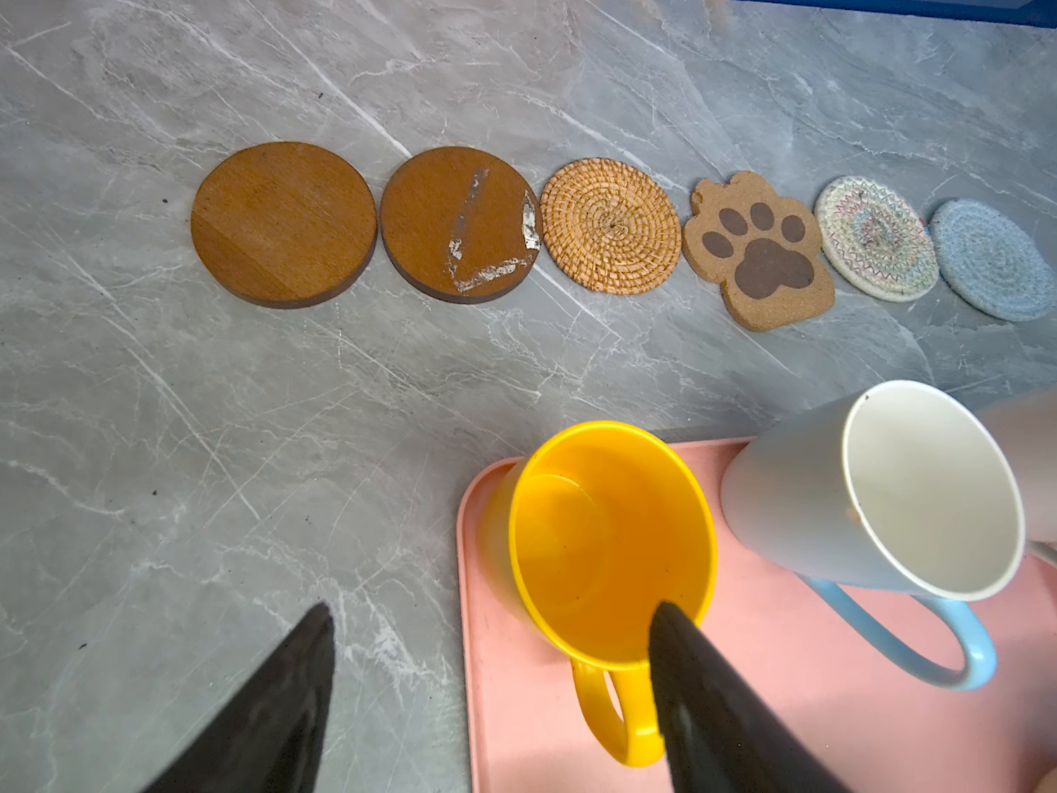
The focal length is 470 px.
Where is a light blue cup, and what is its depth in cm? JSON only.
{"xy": [912, 489], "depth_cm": 23.5}
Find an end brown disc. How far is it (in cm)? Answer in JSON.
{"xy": [283, 207], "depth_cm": 29.9}
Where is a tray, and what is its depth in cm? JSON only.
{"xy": [902, 735], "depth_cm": 26.2}
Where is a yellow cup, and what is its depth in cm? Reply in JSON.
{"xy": [598, 542], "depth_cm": 26.0}
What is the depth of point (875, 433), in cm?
23.6
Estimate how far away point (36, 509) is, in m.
0.237
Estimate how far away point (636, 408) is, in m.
0.303
